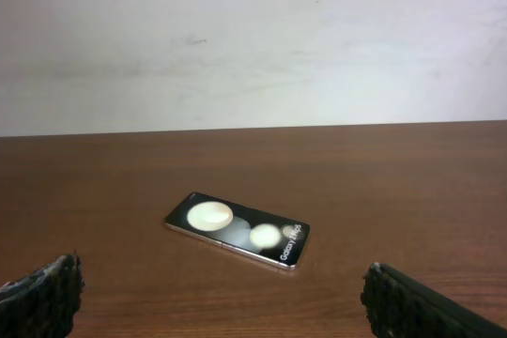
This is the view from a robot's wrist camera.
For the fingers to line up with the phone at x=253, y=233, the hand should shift three centimetres to the right.
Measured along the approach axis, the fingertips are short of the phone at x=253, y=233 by twenty-one centimetres.
